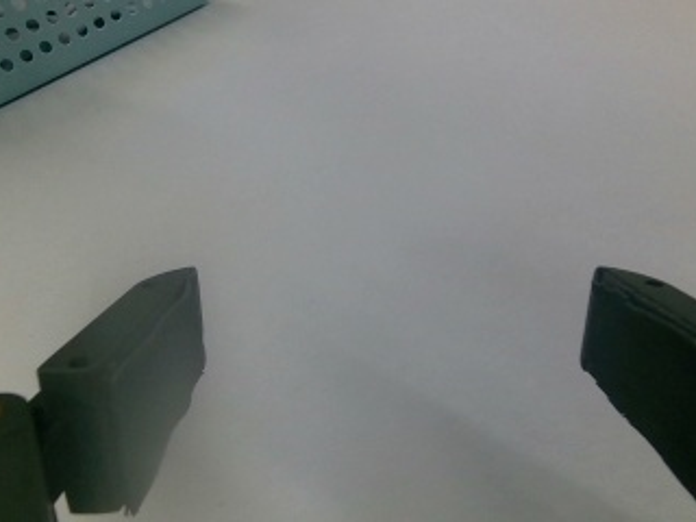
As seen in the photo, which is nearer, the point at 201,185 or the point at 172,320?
the point at 172,320

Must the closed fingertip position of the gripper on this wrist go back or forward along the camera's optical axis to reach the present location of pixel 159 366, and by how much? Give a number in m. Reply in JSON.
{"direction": "back", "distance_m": 0.034}

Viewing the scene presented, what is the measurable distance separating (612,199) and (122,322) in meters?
0.192

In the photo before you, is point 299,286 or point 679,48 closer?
point 299,286

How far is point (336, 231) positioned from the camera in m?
0.207

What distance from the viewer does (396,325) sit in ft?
0.562

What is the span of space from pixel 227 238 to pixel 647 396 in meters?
0.175

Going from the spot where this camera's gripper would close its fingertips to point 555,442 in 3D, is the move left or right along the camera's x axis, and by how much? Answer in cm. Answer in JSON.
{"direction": "right", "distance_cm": 5.1}

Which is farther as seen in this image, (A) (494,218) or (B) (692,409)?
(A) (494,218)

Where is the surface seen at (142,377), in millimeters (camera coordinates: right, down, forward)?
(-31, 18, 72)

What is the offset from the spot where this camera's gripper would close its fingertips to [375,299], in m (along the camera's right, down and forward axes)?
(0.001, 0.008, 0.068)

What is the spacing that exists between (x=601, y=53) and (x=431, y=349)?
218 millimetres

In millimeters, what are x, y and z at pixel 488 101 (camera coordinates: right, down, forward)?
(76, -87, 255)

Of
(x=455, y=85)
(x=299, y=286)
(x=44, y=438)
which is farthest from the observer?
(x=455, y=85)

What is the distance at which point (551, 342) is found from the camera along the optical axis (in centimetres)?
15.8

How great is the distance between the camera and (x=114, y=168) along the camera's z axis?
0.876 feet

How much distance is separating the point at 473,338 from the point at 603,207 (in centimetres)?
8.4

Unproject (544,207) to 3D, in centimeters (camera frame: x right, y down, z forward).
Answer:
(8.3, -2.2, 19.8)

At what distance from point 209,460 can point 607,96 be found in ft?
0.816

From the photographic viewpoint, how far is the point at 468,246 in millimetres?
190

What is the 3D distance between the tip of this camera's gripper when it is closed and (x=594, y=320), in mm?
44

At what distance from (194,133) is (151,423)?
23.5cm

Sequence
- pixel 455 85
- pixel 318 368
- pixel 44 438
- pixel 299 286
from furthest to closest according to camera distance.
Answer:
1. pixel 455 85
2. pixel 299 286
3. pixel 318 368
4. pixel 44 438

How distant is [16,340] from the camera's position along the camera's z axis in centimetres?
19.4

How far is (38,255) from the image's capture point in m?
0.227

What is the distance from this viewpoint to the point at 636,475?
0.128 meters

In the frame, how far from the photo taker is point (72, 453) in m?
0.065
